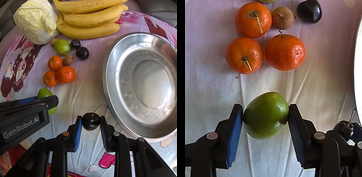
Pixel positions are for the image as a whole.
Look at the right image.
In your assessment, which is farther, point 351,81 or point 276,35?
point 351,81

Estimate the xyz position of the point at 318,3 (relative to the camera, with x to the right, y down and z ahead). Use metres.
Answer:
(0.048, -0.086, 0.128)

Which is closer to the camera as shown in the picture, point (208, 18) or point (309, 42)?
point (208, 18)

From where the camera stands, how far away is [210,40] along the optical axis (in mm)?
120

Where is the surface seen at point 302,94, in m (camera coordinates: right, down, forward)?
(0.028, 0.006, 0.141)

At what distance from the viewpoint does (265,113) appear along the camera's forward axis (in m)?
0.106

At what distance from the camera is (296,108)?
0.374 ft

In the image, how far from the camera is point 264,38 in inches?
5.14

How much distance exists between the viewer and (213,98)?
0.415 ft

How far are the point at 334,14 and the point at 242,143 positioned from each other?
0.165 meters

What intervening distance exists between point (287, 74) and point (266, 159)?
0.296ft

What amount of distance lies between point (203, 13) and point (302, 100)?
127 mm

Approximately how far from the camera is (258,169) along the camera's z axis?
0.141 meters

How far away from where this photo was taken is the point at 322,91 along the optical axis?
5.68 inches

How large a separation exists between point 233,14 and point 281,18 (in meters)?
0.045

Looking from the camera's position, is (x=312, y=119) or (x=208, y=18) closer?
(x=208, y=18)

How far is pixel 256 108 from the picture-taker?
10.8 centimetres
